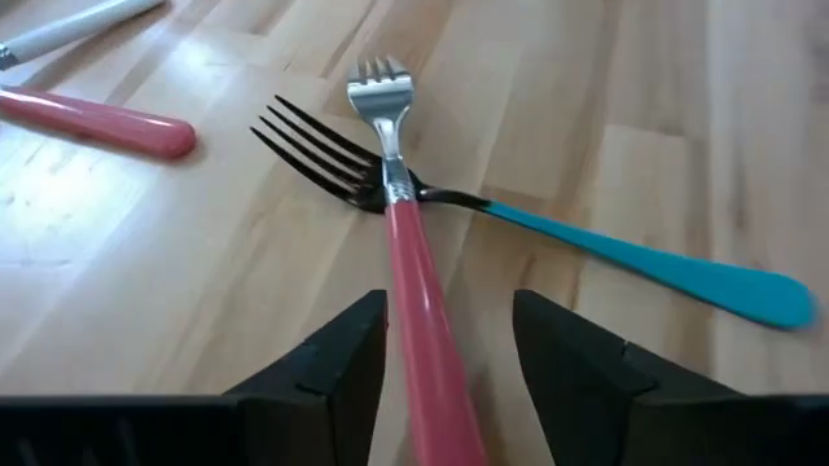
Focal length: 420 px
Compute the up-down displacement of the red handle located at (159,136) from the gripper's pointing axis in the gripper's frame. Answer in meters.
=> up 0.034 m
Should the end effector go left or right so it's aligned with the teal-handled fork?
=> right
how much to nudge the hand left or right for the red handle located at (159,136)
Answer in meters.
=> left 0.123 m
